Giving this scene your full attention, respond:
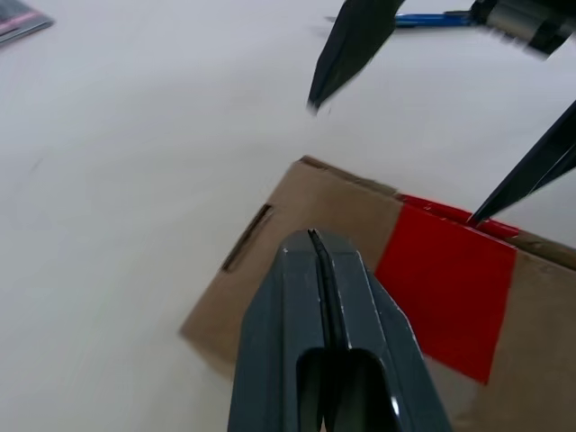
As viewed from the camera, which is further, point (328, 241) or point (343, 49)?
point (343, 49)

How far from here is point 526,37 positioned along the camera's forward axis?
125 millimetres

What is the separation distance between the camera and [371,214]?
118 mm

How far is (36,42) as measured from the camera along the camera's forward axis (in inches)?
14.43

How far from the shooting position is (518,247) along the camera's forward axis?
0.361ft

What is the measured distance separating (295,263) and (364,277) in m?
0.014

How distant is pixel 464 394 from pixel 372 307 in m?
0.052

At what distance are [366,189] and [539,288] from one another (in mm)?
59

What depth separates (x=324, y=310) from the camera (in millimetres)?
63

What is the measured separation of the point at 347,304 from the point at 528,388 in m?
0.067

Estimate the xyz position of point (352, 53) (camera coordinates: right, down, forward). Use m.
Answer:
(0.025, -0.063, 0.136)

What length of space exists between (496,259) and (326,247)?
0.064 metres

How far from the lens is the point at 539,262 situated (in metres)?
0.106

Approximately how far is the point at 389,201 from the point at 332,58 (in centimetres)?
5.9

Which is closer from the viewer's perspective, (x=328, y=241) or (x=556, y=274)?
(x=328, y=241)

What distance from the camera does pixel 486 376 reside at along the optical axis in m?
0.093

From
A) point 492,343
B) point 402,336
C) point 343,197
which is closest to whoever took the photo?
point 402,336

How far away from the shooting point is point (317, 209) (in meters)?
0.122

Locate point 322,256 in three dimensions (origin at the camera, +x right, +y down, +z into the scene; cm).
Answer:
(0.7, 0.8, 7.3)

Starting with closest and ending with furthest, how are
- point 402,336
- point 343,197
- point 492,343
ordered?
point 402,336 → point 492,343 → point 343,197

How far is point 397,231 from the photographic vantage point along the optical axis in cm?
11.4

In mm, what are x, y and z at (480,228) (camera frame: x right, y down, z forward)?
(62, 4, 114)
